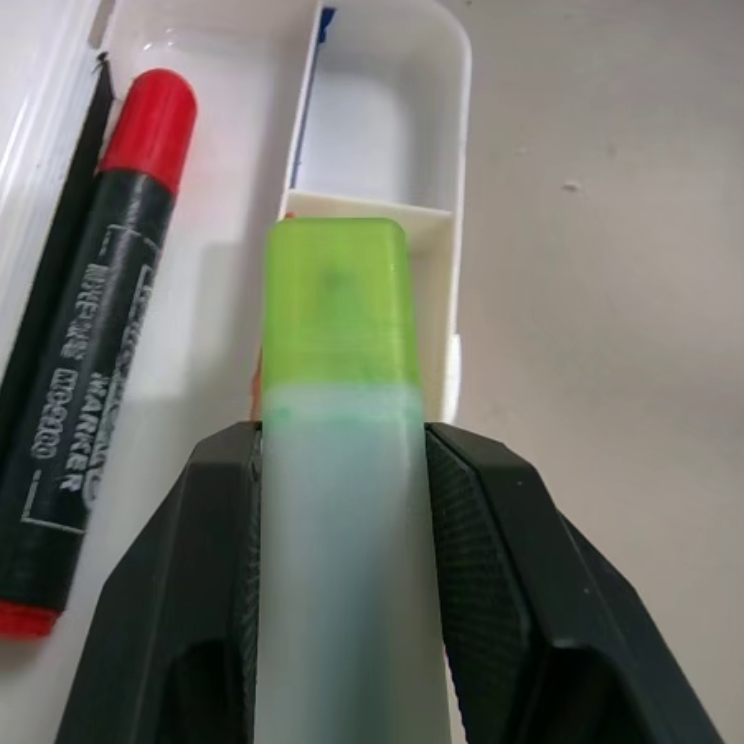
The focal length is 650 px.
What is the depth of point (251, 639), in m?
0.069
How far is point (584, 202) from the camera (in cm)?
15.4
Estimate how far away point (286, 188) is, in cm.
12.7
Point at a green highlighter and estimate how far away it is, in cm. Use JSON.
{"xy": [350, 660], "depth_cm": 8.0}
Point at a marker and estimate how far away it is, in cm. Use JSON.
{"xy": [15, 593], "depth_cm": 10.3}
